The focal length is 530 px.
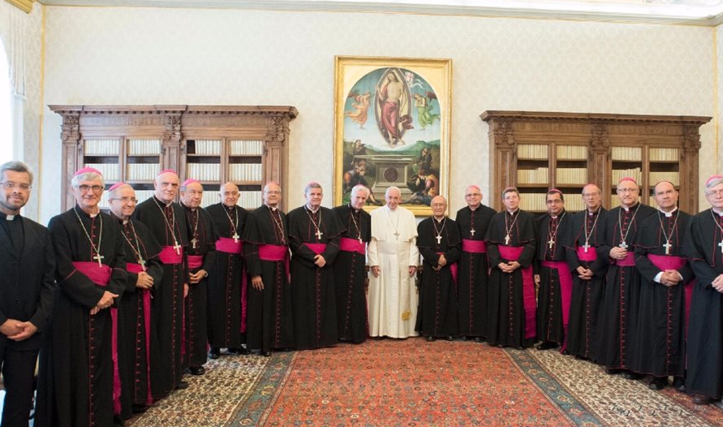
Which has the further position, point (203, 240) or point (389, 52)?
point (389, 52)

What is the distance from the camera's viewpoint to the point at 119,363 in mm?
4000

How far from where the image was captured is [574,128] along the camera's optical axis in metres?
7.95

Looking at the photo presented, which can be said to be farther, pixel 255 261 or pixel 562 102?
pixel 562 102

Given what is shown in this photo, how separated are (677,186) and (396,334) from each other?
5.06 meters

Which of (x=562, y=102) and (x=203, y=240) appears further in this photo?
(x=562, y=102)

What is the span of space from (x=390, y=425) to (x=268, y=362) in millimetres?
2339

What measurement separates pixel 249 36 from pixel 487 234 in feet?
15.9

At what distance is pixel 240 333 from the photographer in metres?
6.36

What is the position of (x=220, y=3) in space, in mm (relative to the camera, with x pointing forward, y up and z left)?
(8459, 3225, 2146)

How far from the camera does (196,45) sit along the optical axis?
8.54m

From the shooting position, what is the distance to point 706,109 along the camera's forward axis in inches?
324

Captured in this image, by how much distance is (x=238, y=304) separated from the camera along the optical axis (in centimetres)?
635

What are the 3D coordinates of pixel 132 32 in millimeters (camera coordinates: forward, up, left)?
(8576, 2786, 3491)

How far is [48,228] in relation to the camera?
363 centimetres

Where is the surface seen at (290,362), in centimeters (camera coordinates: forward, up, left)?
(590, -165, 77)

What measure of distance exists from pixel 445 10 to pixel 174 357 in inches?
253

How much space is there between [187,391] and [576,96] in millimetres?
7025

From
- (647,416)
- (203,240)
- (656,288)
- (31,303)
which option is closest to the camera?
(31,303)

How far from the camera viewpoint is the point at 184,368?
17.6 feet

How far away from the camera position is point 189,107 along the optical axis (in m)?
8.01

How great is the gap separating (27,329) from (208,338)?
10.1 feet

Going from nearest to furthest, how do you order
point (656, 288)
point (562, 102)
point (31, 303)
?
point (31, 303) < point (656, 288) < point (562, 102)
